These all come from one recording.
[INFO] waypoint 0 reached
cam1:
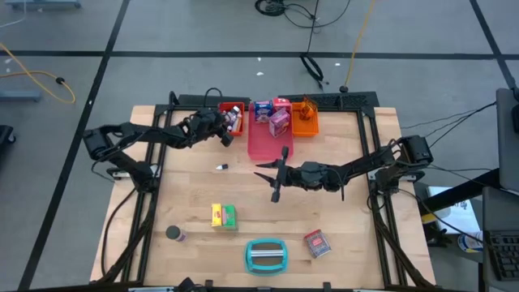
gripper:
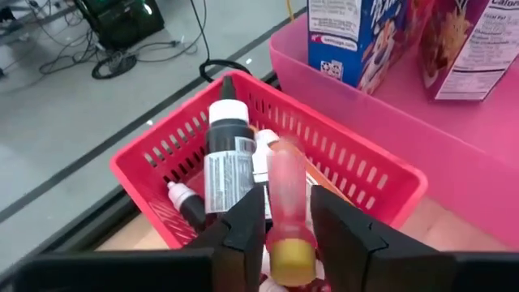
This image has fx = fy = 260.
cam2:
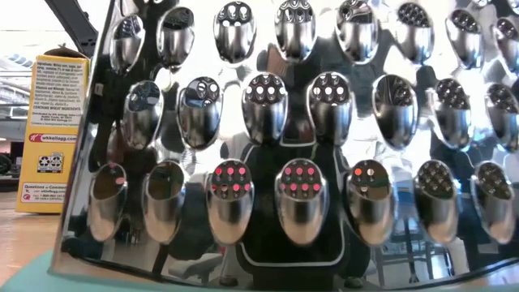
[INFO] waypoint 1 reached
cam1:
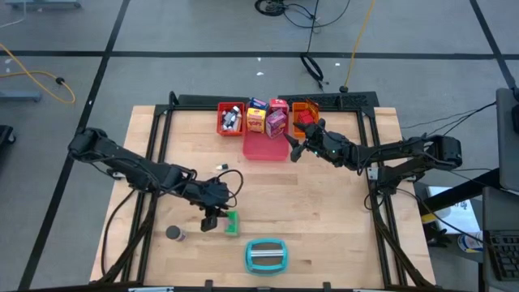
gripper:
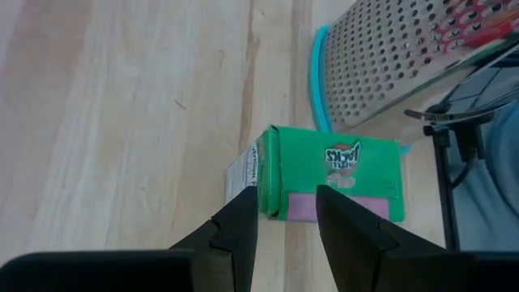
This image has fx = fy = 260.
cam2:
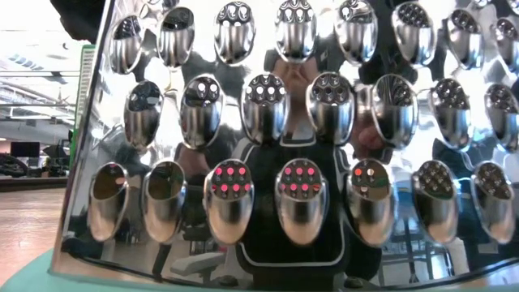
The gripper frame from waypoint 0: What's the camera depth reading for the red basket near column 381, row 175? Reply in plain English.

I'd say 14.5 cm.

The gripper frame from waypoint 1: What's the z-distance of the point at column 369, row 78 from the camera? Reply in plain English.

Roughly 20.9 cm from the viewpoint.

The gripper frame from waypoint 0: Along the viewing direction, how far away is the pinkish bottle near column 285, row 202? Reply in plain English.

Around 9.5 cm.

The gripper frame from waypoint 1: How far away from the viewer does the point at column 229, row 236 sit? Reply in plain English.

6.5 cm or so.

